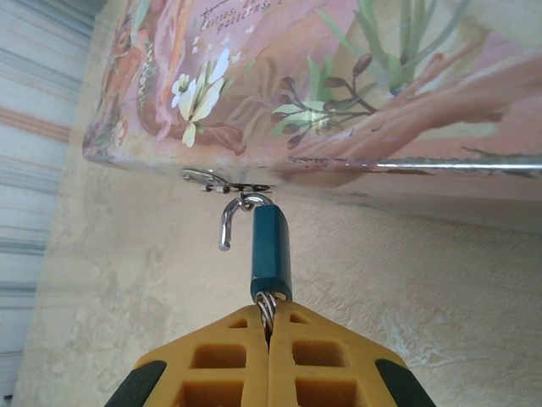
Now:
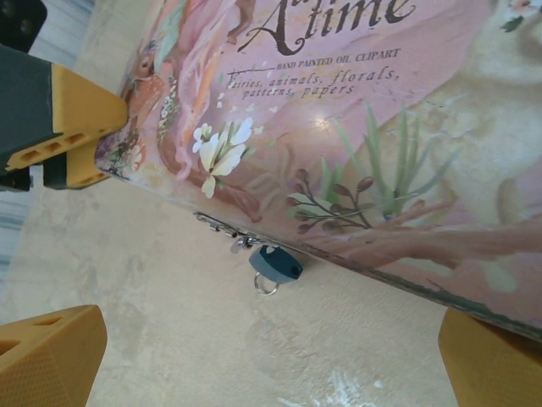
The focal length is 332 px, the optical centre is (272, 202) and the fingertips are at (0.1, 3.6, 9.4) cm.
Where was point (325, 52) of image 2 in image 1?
out of view
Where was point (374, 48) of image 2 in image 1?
out of view
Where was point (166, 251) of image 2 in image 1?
[182, 234]
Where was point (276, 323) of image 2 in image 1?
[308, 278]
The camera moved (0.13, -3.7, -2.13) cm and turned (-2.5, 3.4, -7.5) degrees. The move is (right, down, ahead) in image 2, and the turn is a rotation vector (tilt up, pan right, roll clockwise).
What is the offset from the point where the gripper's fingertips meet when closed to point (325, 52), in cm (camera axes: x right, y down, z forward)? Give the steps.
Match in image 1: out of view, so can't triangulate
Depth by eye ≈ 10.3 cm
Right of the camera = (x − centre x) × depth ÷ focal length = (325 − 272) × 10.3 ÷ 332 = 1.6 cm
Down from the camera = (y − centre y) × depth ÷ focal length = (52 − 202) × 10.3 ÷ 332 = -4.7 cm
Offset = (right, down, depth) − fingertips = (1.6, -4.7, 10.3) − (0.1, 3.6, 9.4) = (1.5, -8.3, 0.9) cm
Is that point where the fingertips would close? no
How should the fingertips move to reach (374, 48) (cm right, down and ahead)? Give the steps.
Match in image 1: out of view, so can't triangulate
Depth by eye ≈ 9.2 cm
Right of the camera = (x − centre x) × depth ÷ focal length = (374 − 272) × 9.2 ÷ 332 = 2.8 cm
Down from the camera = (y − centre y) × depth ÷ focal length = (48 − 202) × 9.2 ÷ 332 = -4.3 cm
Offset = (right, down, depth) − fingertips = (2.8, -4.3, 9.2) − (0.1, 3.6, 9.4) = (2.7, -7.9, -0.2) cm
Is that point where the fingertips would close? no
